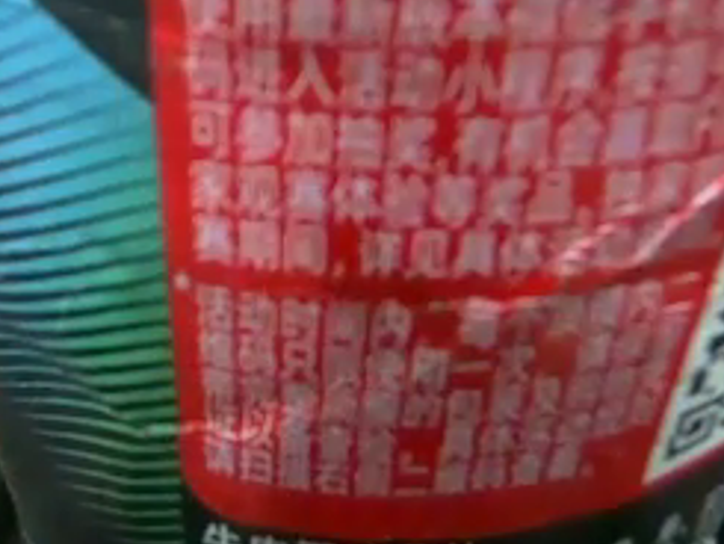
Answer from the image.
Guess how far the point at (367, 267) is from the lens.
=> 1.8 in
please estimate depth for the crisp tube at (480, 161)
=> 1.7 in
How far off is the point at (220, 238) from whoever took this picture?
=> 1.8 in
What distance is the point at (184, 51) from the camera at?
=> 1.6 in
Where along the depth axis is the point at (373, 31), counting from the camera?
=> 1.6 in
